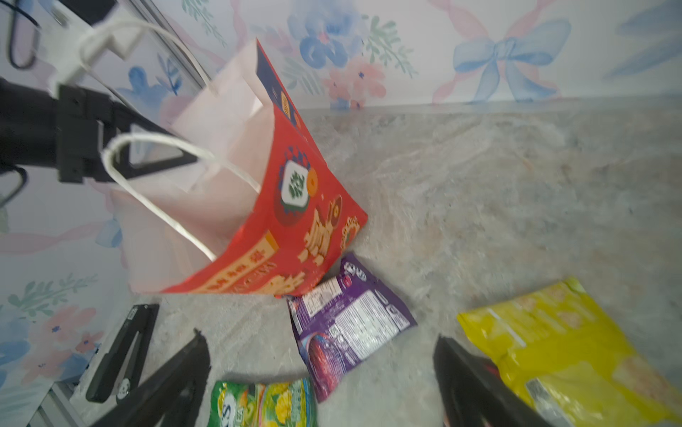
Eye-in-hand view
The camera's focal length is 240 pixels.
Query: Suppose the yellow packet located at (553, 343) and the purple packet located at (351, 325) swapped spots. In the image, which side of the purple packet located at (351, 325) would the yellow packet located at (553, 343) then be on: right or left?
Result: left
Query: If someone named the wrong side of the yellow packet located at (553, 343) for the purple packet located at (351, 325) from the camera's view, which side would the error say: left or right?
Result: right
